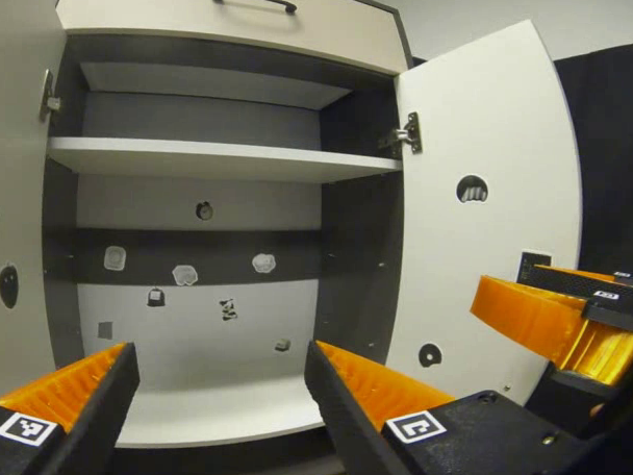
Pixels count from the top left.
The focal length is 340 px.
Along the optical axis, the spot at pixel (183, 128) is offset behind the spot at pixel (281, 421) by 78 millimetres.
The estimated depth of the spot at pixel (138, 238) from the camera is 489 millimetres.
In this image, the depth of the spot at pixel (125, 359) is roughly 115 millimetres.
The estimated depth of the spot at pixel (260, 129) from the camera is 608 millimetres.
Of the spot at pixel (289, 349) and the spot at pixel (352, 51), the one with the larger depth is the spot at pixel (289, 349).
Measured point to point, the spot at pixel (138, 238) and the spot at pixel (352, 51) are 471 millimetres apart.
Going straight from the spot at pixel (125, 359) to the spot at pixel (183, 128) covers 523 millimetres.
